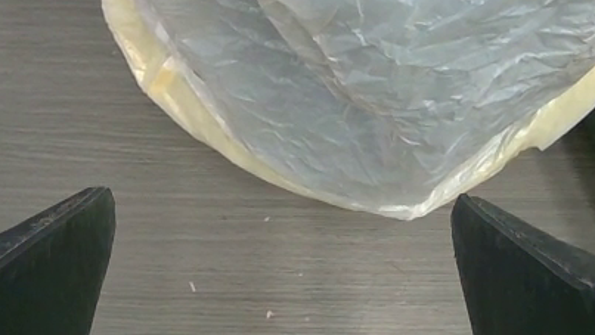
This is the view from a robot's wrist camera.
Q1. Is the crinkled white bag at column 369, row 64 inside 0.11 m of the manipulator's finger tips? Answer yes or no.
A1. Yes.

